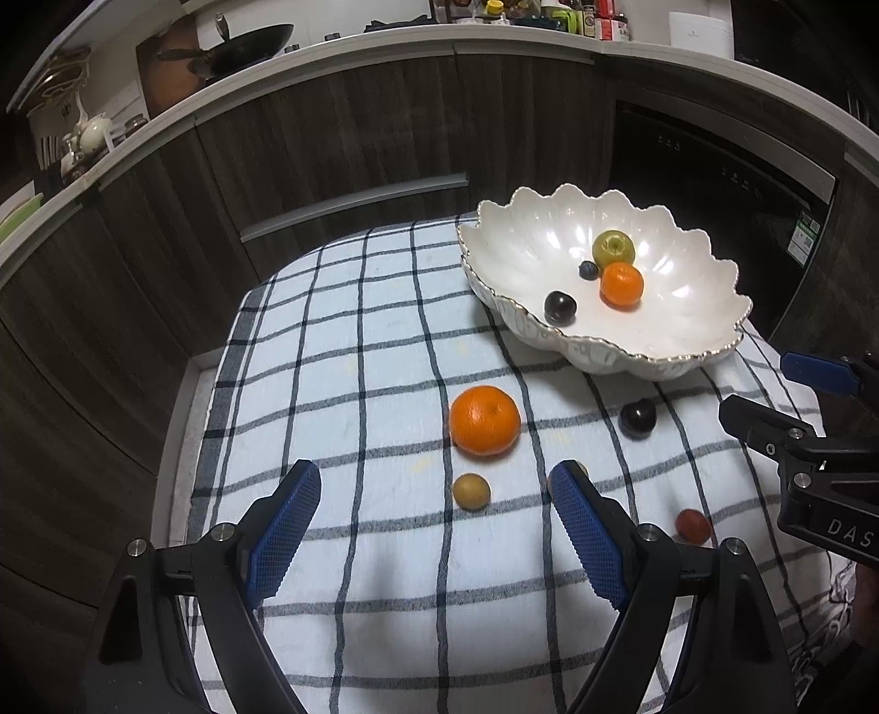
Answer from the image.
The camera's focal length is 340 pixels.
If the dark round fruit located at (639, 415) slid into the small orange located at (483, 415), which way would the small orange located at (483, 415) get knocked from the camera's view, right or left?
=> left
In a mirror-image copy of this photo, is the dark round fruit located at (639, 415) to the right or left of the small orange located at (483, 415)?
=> left
